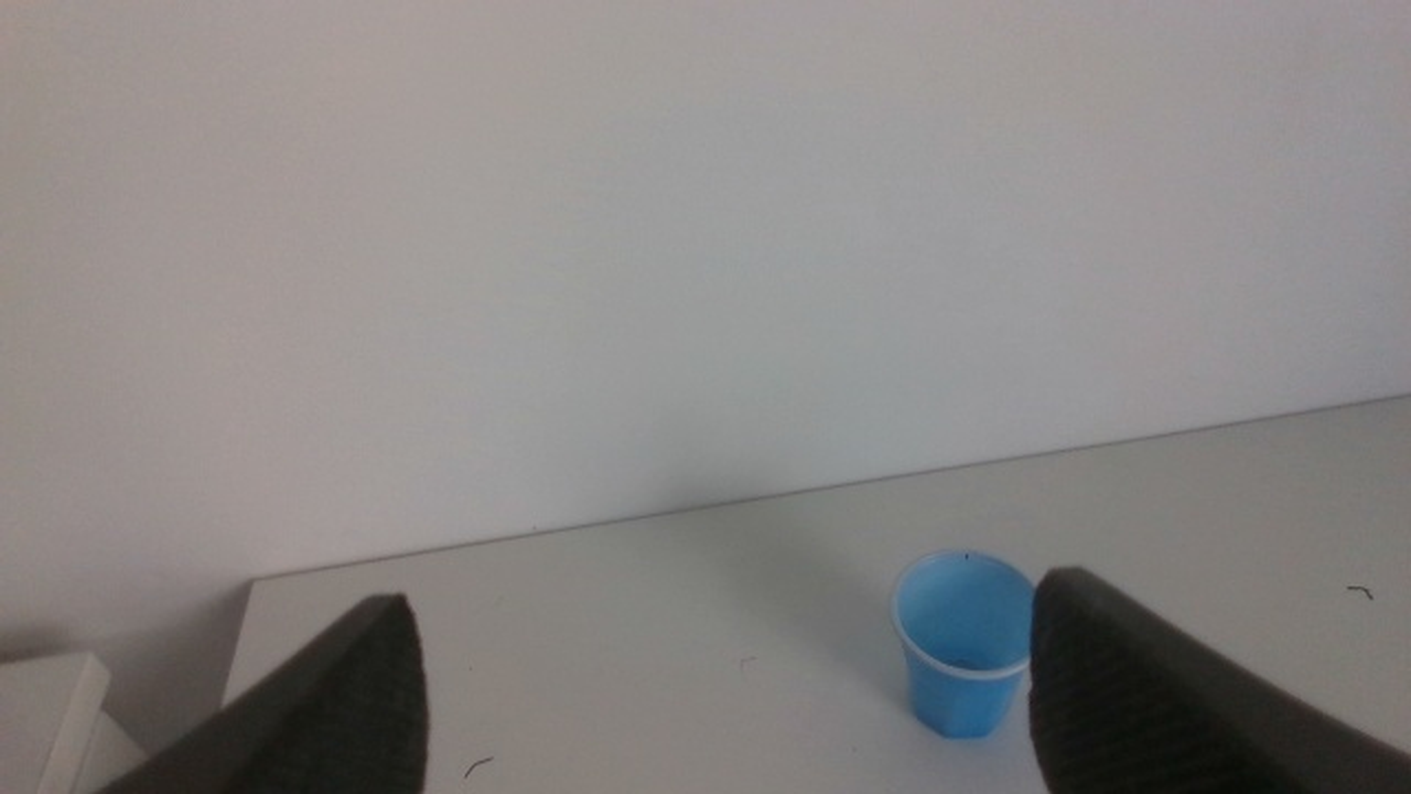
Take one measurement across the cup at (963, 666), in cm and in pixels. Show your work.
Real size ≈ 9.4 cm
Edge pixels: (963, 552), (963, 739)
Size in pixels = 739 − 552 = 187 px
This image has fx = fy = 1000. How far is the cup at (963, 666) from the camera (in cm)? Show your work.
Depth = focal length × real size ÷ size in pixels = 1000 × 9.4 ÷ 187 = 50.3 cm
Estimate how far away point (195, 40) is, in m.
0.423
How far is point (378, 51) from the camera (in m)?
0.435
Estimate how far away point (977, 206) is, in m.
0.524
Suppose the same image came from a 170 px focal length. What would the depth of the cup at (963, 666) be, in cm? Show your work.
Depth = focal length × real size ÷ size in pixels = 170 × 9.4 ÷ 187 = 8.5 cm
